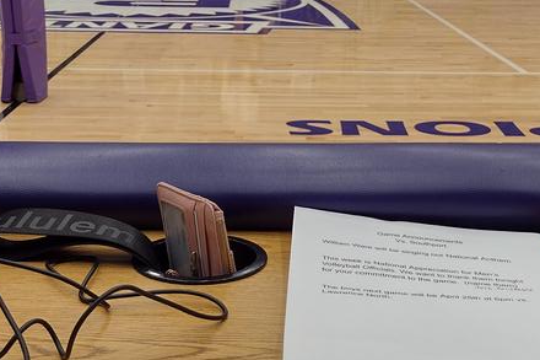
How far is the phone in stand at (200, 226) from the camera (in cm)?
86.0
